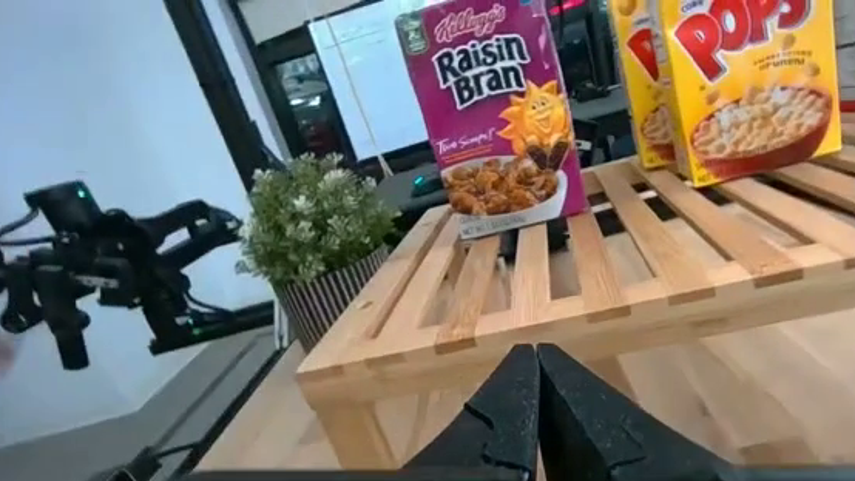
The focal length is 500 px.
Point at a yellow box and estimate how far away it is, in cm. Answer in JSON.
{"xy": [746, 51], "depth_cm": 23.3}
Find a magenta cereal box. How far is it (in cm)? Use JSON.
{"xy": [477, 45], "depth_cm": 24.3}
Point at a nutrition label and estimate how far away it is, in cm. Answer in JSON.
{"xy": [851, 48], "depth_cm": 28.8}
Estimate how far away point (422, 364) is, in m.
0.176
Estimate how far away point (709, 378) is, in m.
0.380
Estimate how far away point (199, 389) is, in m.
0.635
